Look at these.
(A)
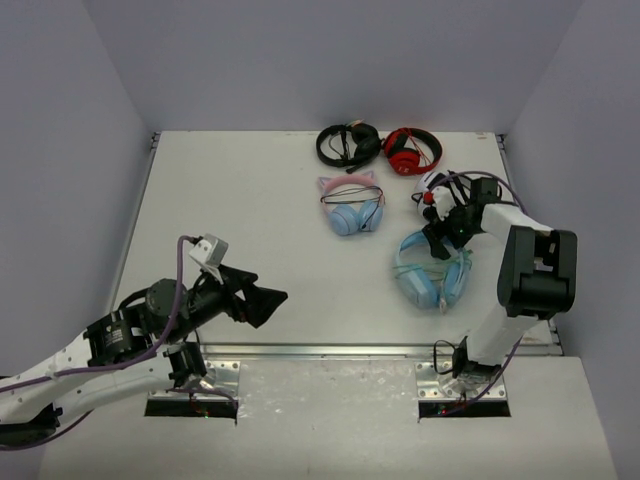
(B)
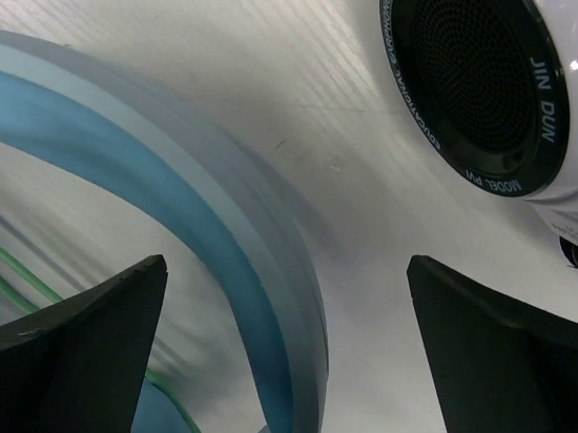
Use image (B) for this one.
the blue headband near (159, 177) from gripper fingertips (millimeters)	59
